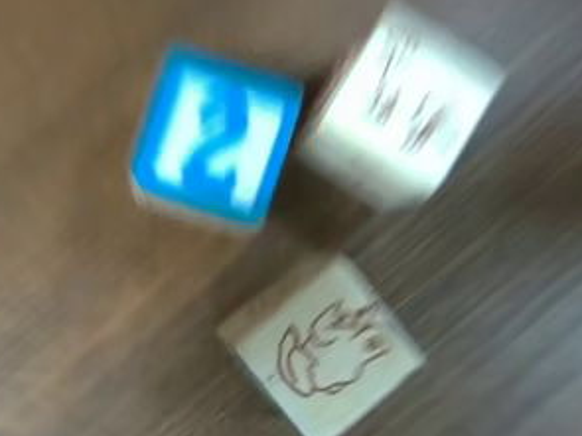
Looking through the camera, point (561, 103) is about 18.7 cm away.
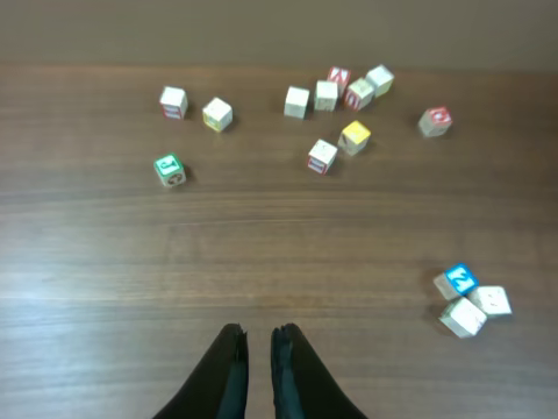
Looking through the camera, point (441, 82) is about 62.3 cm away.
